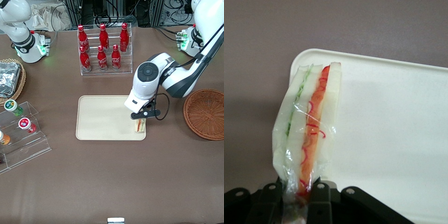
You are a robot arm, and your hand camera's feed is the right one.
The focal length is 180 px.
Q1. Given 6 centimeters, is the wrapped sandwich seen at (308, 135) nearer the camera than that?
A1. No

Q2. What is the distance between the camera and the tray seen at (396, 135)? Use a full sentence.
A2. The camera sees the tray seen at (396, 135) at a depth of 29.2 centimeters.

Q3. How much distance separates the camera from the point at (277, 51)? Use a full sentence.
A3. From where the picture was taken, the point at (277, 51) is about 26.2 centimeters away.

